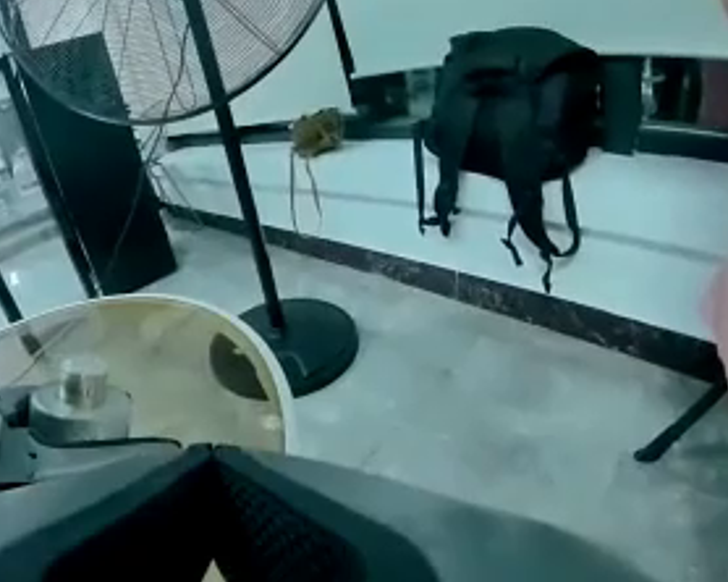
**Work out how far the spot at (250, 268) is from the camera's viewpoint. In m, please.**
1.603 m

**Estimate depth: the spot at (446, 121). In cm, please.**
96.0 cm

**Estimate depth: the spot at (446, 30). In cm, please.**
104.1 cm

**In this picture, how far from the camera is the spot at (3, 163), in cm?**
92.1 cm

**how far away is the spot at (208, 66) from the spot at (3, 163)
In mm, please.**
946 mm

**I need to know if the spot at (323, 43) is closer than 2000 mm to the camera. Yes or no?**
yes

